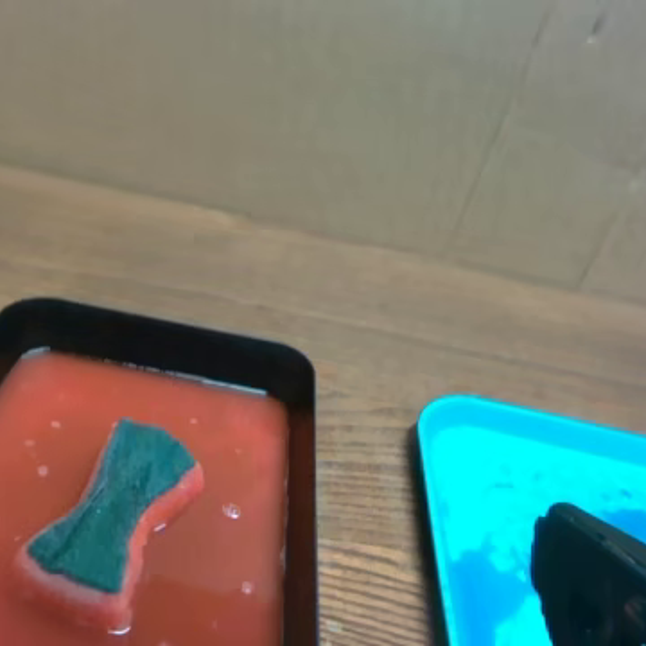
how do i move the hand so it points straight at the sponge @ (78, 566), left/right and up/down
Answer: Depth aside, aligning with the sponge needs a move of 0.069m left and 0.116m down.
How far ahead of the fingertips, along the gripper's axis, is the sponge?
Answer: The remaining forward travel before the fingers are even with the sponge is 0.094m.
